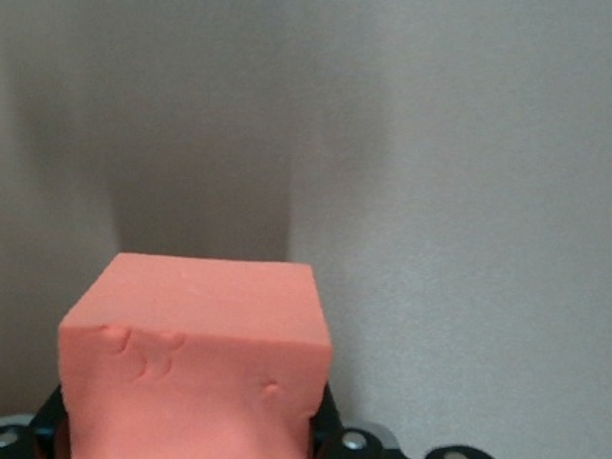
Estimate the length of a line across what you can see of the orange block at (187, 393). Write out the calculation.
Real size ≈ 5.9 cm
Endpoints: (64, 393), (322, 393)
Apparent size = 322 - 64 = 258 px
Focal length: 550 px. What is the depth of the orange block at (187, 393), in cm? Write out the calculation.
Depth = focal length × real size / apparent size = 550 × 5.9 / 258 = 12.6 cm
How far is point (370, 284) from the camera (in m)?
0.22
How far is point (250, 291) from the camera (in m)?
0.15
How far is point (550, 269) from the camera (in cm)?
20.4
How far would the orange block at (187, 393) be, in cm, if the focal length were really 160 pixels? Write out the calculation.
Depth = focal length × real size / apparent size = 160 × 5.9 / 258 = 3.7 cm
